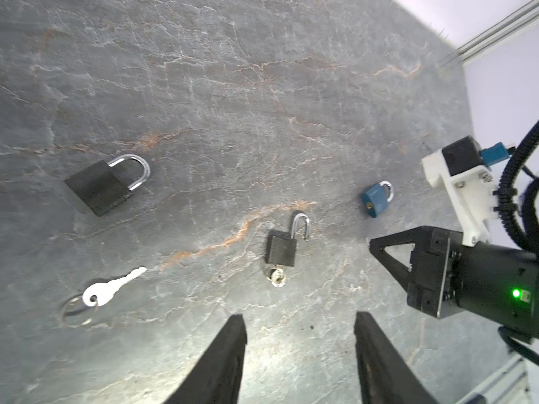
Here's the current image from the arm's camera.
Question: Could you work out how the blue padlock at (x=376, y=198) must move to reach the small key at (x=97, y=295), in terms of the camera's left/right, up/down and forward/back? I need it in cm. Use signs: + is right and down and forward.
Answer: (-26.3, 6.9, -15.4)

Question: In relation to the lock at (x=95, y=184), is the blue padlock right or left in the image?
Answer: right

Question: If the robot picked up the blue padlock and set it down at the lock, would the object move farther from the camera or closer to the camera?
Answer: closer

